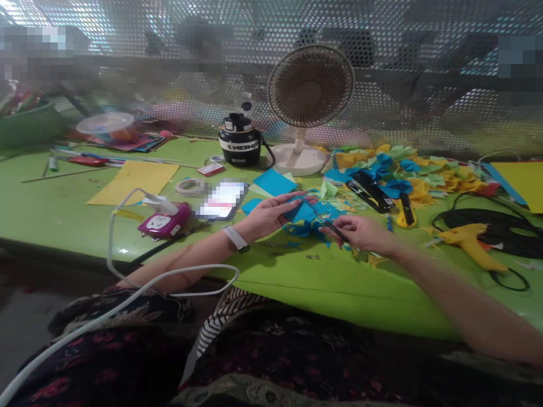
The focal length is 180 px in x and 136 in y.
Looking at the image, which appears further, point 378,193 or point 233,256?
point 378,193

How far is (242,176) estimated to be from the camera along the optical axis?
0.509 metres

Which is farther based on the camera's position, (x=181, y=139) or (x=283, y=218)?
(x=181, y=139)

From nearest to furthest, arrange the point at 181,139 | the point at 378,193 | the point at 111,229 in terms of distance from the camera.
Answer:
the point at 111,229, the point at 378,193, the point at 181,139

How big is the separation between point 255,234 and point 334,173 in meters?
0.369

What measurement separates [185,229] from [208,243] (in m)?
0.124

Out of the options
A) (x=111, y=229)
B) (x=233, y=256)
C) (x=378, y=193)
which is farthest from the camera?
(x=378, y=193)

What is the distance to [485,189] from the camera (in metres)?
0.455

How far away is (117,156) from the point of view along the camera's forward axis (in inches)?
22.66

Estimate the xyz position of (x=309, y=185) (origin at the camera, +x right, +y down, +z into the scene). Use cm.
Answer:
(10.7, -6.5, 49.3)

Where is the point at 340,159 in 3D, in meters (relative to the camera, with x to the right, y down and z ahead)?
(0.228, -0.190, 0.574)

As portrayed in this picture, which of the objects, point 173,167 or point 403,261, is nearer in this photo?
point 403,261

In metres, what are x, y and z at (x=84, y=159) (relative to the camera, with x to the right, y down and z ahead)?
(-0.579, -0.179, 0.560)

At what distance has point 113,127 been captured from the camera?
58.4 cm

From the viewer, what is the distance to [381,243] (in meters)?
0.249

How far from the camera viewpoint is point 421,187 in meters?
0.455

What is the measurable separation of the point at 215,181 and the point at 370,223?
39.1cm

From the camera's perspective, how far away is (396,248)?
241mm

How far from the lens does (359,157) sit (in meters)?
0.545

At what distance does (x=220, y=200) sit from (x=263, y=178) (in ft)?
0.480

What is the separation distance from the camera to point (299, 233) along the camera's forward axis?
0.362m

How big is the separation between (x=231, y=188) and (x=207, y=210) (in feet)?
0.321

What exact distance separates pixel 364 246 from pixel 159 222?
0.371m
